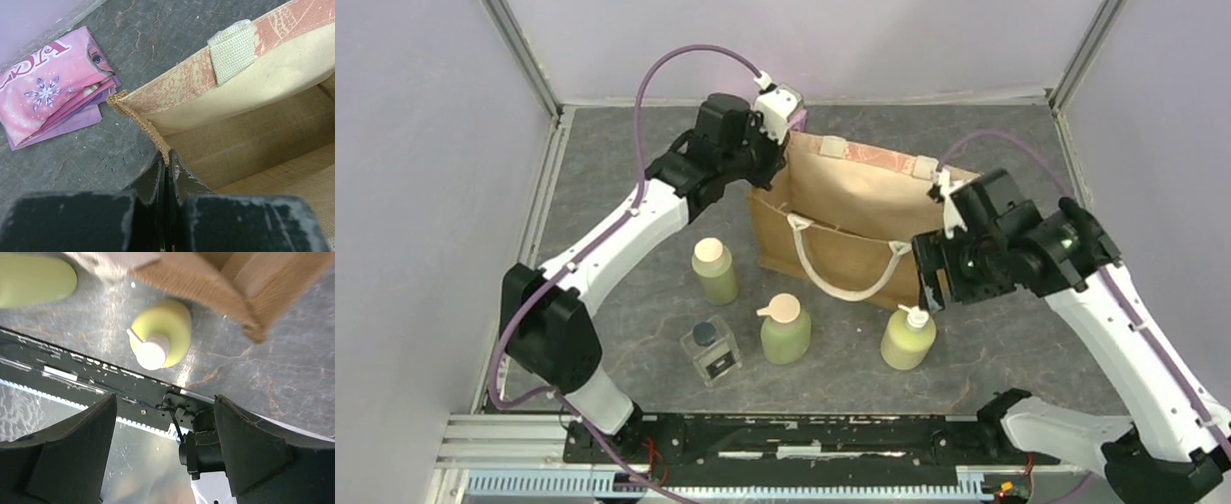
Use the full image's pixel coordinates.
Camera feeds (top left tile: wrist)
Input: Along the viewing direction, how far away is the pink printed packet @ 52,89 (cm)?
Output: Roughly 35.5 cm.
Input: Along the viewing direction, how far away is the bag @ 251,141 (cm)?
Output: Roughly 36.3 cm.
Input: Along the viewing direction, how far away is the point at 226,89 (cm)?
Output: Roughly 16.5 cm.
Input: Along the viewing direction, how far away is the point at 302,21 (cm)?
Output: Roughly 16.6 cm.
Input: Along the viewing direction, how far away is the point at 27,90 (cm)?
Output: Roughly 35.5 cm.
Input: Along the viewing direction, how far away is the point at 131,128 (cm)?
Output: Roughly 37.7 cm.
